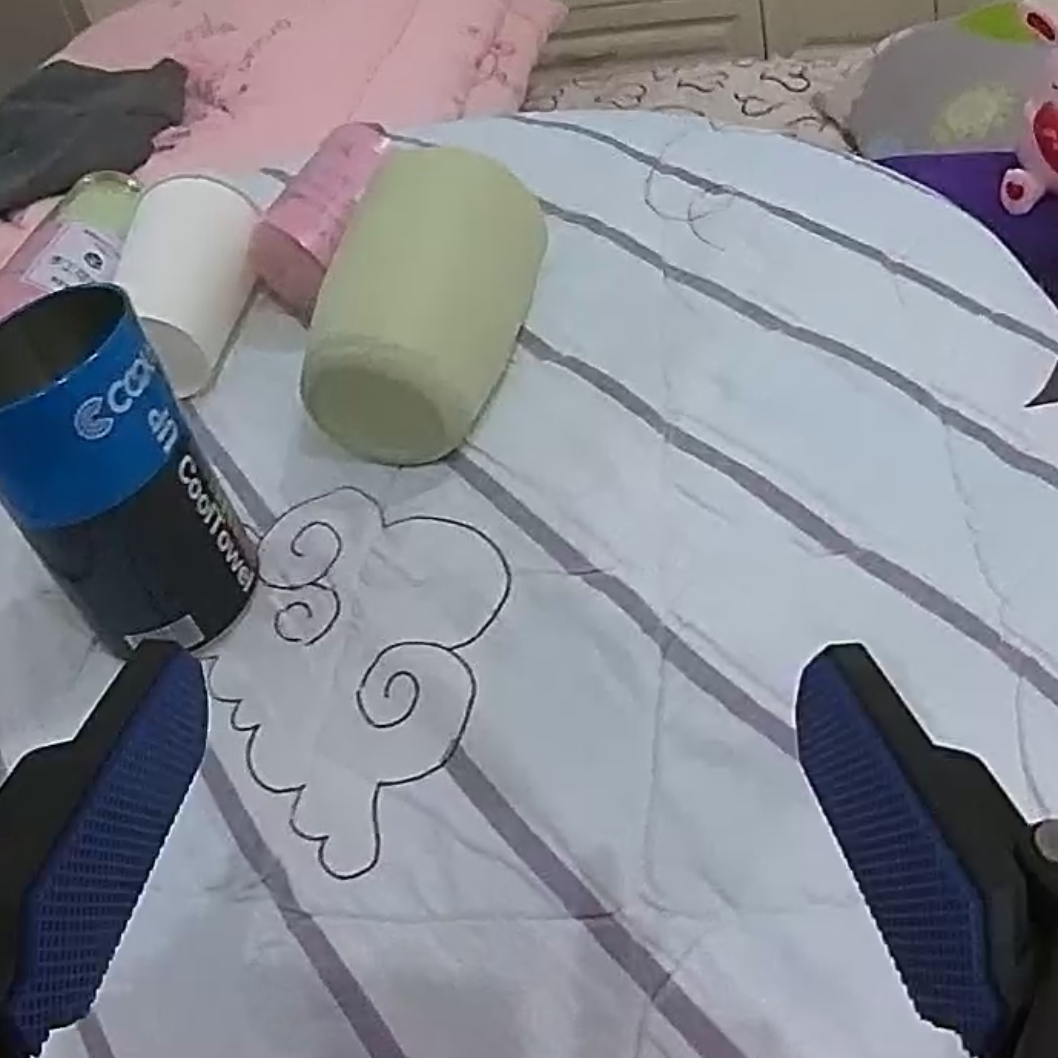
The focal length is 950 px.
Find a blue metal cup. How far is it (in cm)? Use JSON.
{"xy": [66, 409], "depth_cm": 23.1}
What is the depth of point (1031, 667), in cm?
22.0
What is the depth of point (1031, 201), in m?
0.60
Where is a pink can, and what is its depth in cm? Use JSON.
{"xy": [297, 243], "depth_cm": 38.8}
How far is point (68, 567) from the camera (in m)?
0.26
